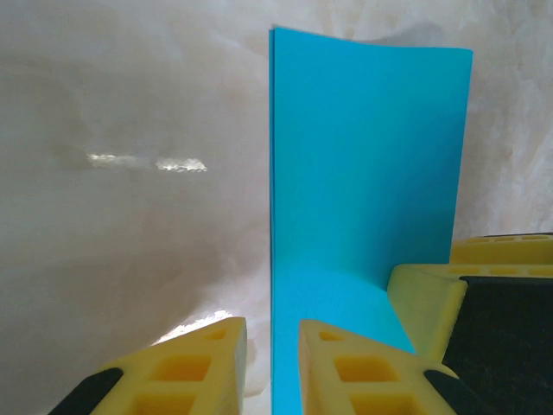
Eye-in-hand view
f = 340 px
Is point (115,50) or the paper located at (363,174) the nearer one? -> Point (115,50) is closer.
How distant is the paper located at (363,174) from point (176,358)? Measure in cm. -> Roughly 9.1 centimeters in a straight line.
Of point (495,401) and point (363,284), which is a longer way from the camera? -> Point (363,284) is deeper.
